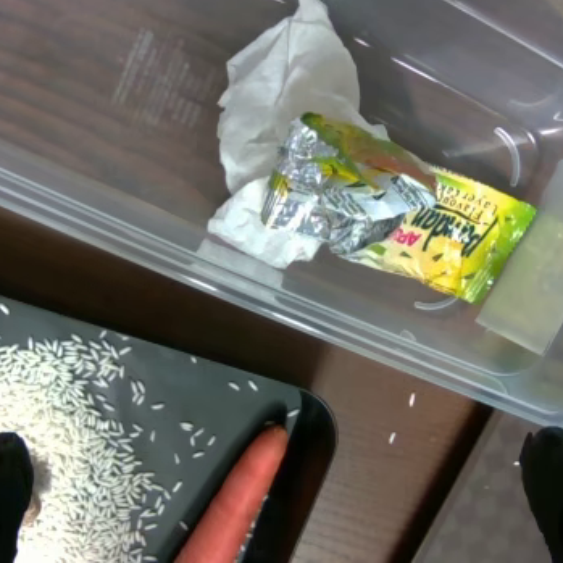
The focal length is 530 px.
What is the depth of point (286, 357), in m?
0.273
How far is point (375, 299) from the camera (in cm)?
27.3
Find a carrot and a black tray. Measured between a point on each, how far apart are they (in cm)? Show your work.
Carrot: pixel (241, 497), depth ≈ 26.0 cm
Black tray: pixel (218, 397), depth ≈ 26.8 cm
Gap in the image plane ≈ 5.0 cm
Depth gap = 26.8 - 26.0 = 0.8 cm
Straight-line distance = sqrt(gap in the image plane^2 + depth gap^2) = sqrt(5.0^2 + 0.8^2) = 5.1 cm
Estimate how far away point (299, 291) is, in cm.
26.8
